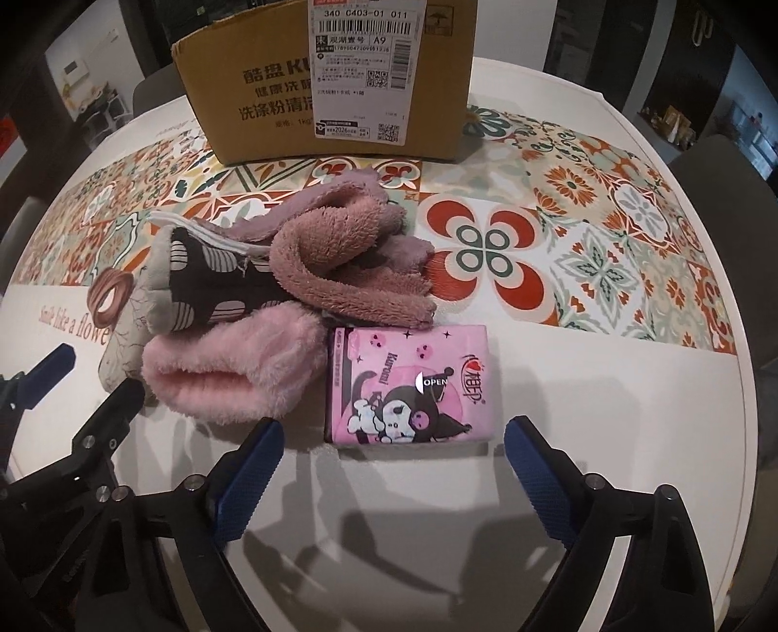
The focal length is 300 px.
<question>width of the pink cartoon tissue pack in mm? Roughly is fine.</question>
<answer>47 mm.</answer>
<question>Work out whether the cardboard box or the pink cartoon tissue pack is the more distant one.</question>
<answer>The cardboard box.</answer>
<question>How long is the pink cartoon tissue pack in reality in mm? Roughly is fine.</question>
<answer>67 mm.</answer>
